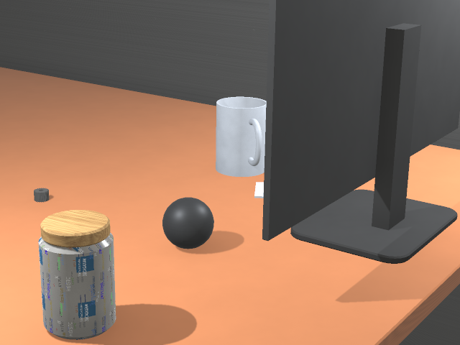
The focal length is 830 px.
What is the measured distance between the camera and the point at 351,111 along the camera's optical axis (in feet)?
3.344

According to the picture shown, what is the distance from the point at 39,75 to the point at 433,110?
1175 mm

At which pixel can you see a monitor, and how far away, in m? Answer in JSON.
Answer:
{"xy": [357, 120], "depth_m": 1.040}

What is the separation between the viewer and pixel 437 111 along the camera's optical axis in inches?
50.23

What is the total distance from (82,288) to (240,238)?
1.081 feet

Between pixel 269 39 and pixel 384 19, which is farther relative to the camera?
pixel 384 19

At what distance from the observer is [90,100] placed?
6.111 ft

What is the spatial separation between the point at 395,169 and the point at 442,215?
0.130 m

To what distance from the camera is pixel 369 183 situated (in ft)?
4.404

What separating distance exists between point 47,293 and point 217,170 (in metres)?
0.583

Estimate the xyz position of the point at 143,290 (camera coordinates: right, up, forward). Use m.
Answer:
(-0.100, -0.137, 0.965)

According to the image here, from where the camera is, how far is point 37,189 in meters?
1.246

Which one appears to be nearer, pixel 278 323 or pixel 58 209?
pixel 278 323

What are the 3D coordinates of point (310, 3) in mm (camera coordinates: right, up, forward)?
(86, 180, 886)

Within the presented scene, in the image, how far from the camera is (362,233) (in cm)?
111.3

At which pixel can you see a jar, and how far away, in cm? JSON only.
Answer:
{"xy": [77, 274], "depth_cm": 82.6}

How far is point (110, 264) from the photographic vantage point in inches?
33.50

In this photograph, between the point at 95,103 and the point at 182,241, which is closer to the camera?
the point at 182,241

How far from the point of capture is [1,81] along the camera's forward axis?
2.035 m
